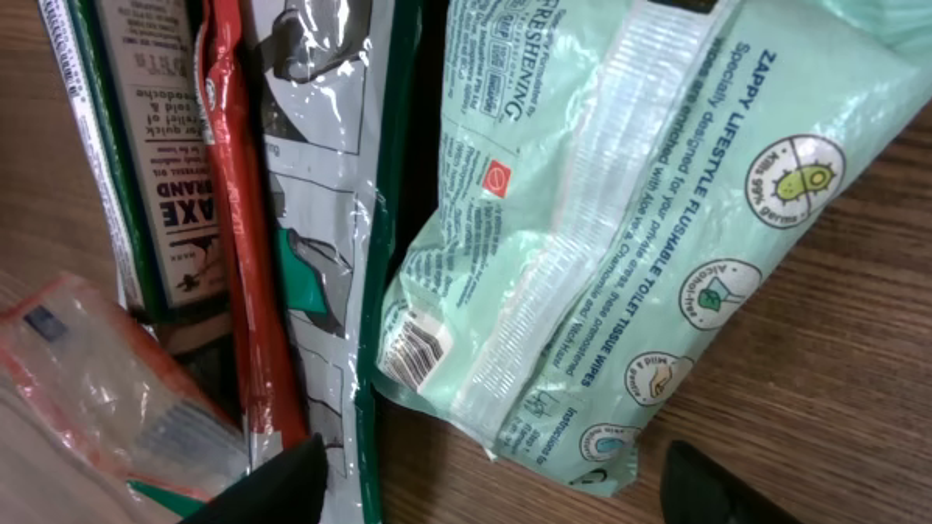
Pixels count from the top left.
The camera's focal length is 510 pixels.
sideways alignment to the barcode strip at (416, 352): Left: 18 mm
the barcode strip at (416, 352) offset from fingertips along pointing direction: 28 mm
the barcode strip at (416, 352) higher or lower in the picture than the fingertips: Higher
